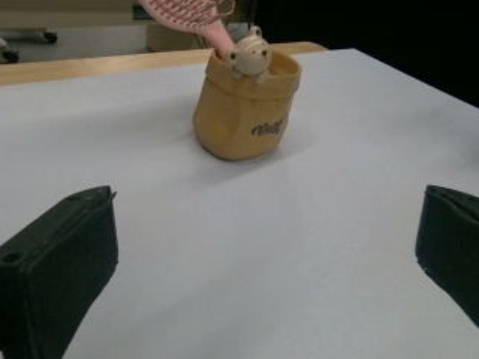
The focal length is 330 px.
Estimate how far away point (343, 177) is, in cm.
29.7
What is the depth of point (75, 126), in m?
0.281
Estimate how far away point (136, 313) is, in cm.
16.8
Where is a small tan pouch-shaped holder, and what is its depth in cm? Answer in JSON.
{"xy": [241, 111], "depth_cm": 25.1}
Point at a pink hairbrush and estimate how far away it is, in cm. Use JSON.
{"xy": [186, 15], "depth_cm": 24.2}
